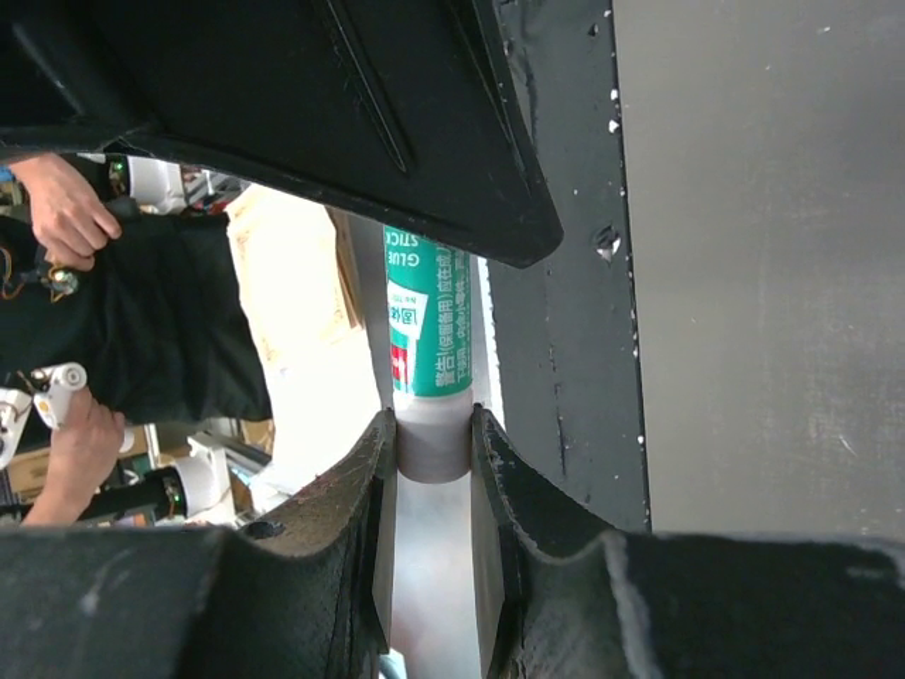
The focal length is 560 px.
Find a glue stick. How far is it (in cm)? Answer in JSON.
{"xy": [429, 275], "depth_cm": 12.0}
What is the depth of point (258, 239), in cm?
66.7
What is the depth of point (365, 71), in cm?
9.3
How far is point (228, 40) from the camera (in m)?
0.084
